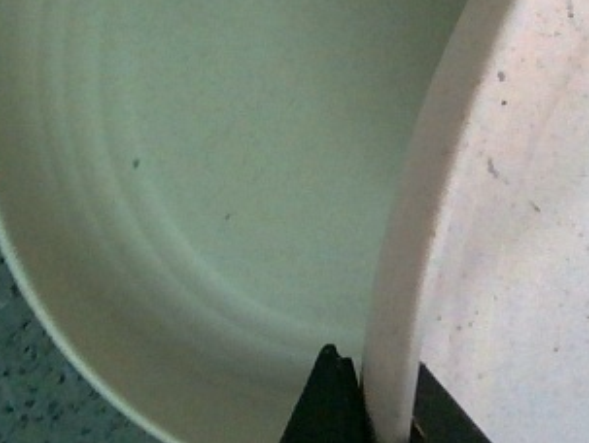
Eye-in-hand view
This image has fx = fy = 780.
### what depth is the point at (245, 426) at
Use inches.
~8 in

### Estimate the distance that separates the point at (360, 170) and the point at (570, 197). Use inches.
~4 in

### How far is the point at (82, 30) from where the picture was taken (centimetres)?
~18 cm

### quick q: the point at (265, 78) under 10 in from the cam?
yes

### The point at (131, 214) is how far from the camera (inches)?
~7 in

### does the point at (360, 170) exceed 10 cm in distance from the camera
yes

